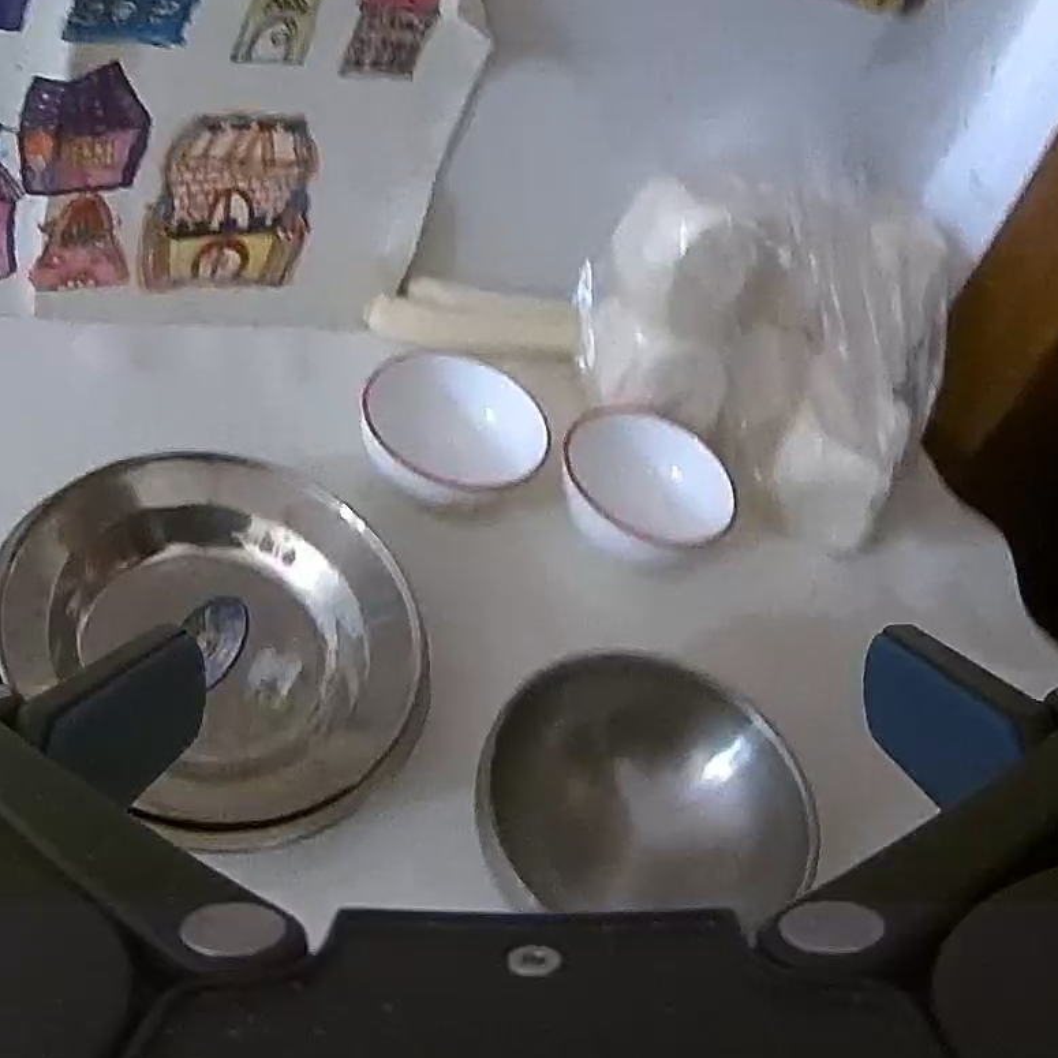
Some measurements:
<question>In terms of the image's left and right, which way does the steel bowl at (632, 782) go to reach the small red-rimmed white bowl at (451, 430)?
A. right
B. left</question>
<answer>B</answer>
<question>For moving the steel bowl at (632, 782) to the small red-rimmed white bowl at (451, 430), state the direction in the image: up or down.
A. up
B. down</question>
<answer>A</answer>
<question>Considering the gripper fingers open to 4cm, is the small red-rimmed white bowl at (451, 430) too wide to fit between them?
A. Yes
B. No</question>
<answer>A</answer>
